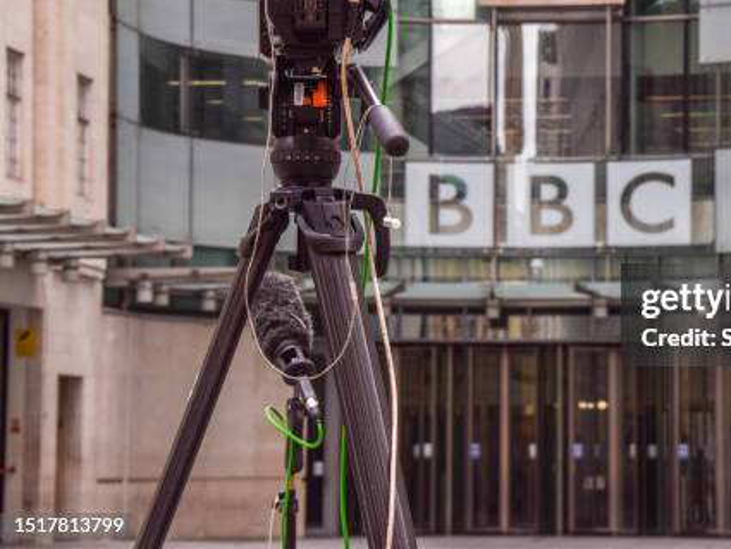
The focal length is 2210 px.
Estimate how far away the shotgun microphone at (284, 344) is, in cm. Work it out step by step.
Opposite edges: (272, 270), (309, 417)
Real span parallel to the image plane ≈ 37.2 cm
Apparent span = sqrt((309 - 272)^2 + (417 - 270)^2) = 152 px
Distance from the camera = focal length * real span / apparent span = 2210 * 37.2 / 152 = 540.9 cm
